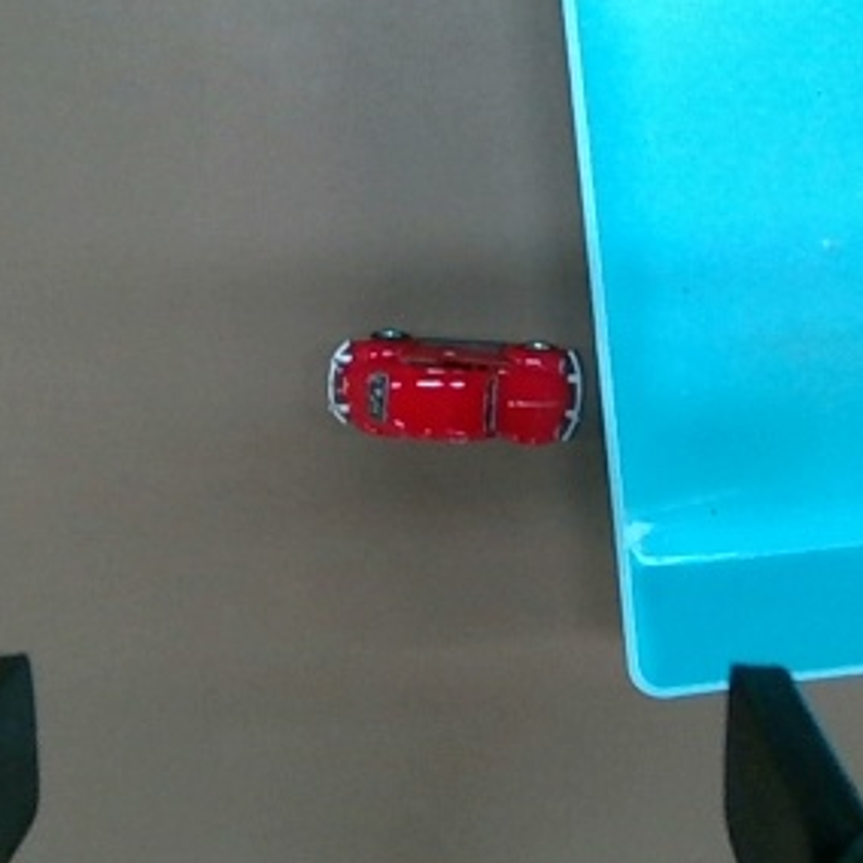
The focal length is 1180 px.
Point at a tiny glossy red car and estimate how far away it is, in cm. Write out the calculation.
Location: (445, 390)
Edge pixels: (452, 442), (458, 342)
Apparent span = sqrt((458 - 452)**2 + (442 - 342)**2) = 100 px
True span ~ 4.6 cm
Depth = focal length * true span / apparent span = 1180 * 4.6 / 100 = 54.3 cm
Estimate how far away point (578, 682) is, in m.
0.586
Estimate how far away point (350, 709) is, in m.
0.590
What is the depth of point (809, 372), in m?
0.556
